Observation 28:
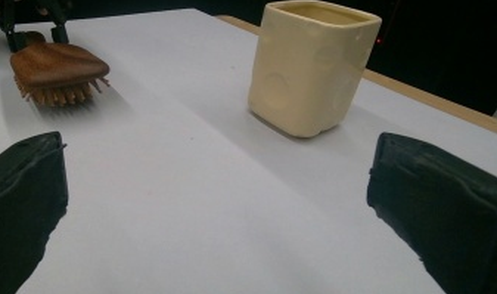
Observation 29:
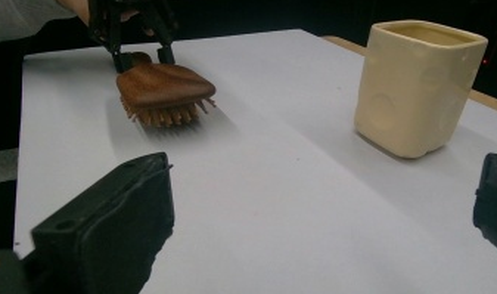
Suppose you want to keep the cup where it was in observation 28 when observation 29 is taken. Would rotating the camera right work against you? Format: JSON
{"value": "no"}
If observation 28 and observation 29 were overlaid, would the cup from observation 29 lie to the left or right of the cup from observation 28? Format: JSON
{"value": "right"}
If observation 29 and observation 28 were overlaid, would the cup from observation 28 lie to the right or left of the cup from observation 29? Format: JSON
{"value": "left"}
